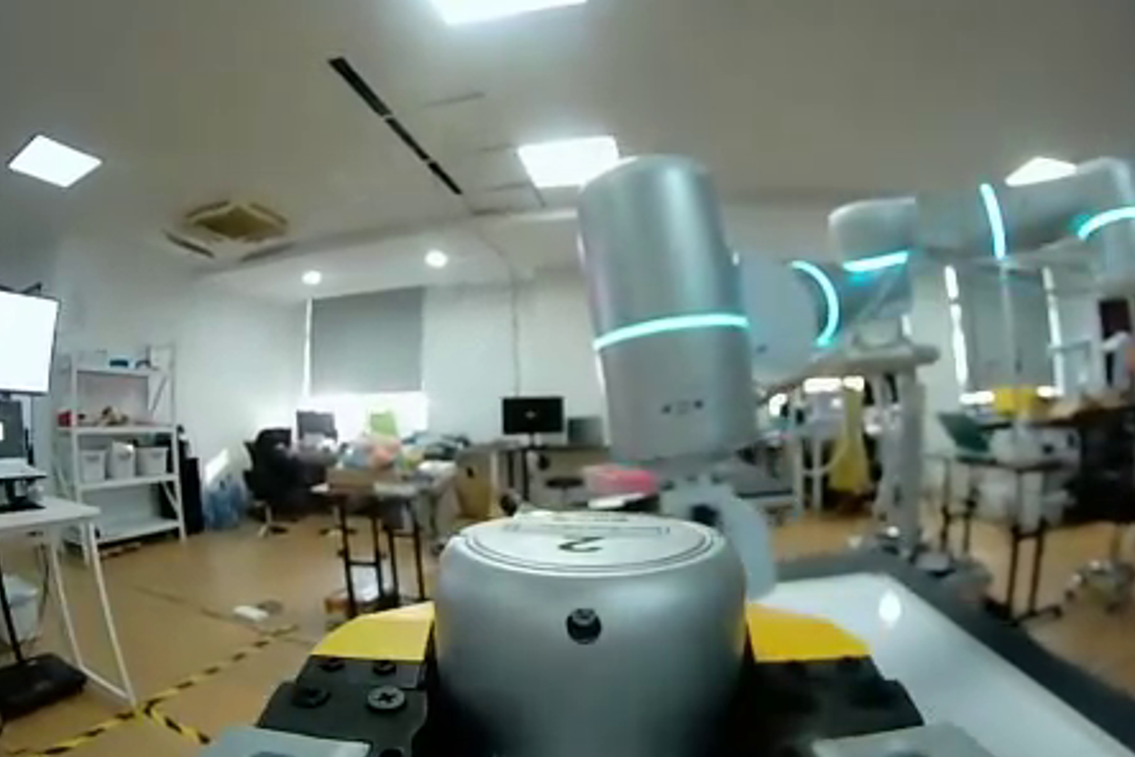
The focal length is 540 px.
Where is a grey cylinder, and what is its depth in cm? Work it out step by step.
Position in the image: (665, 292)
Edge pixels: (641, 157), (691, 460)
Size in the image = √((691 - 641)² + (460 - 157)²) = 307 px
Real size ≈ 18.9 cm
Distance = focal length × real size / size in the image = 540 × 18.9 / 307 = 33.2 cm
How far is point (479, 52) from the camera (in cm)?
211.5
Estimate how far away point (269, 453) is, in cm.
465.6
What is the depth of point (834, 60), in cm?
218.3
